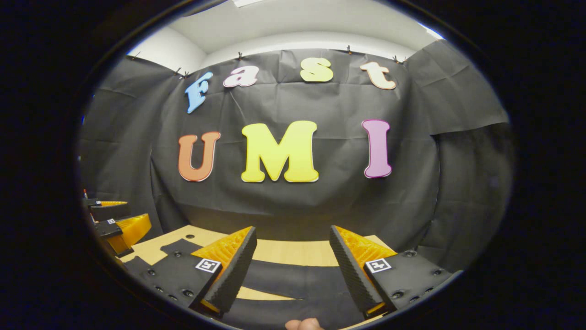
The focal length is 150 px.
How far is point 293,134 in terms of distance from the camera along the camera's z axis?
68.2 cm

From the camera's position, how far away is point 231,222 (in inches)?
26.81

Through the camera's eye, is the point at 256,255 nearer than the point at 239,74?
Yes

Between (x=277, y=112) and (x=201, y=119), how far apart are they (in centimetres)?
48.0

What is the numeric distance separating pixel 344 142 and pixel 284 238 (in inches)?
24.85

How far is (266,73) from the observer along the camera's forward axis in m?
0.735

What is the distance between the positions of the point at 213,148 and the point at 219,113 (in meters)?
0.240

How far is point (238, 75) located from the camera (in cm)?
72.1

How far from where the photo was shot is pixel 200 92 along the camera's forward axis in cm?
74.4

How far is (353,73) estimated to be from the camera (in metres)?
0.708

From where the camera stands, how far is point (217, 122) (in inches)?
27.86

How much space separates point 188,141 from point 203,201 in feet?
1.337

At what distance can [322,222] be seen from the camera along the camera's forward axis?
67.3 cm

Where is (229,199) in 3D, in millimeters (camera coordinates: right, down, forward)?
(-325, 177, 675)

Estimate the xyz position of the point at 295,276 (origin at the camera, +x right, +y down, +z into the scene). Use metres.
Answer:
(0.004, 0.416, 0.376)

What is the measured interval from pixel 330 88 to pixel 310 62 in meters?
0.299

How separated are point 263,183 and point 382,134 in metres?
0.676

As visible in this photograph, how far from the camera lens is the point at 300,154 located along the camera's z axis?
2.204 ft

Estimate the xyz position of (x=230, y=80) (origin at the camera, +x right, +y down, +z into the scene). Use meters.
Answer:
(-0.401, -0.633, 0.719)

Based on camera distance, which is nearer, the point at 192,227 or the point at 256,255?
the point at 256,255
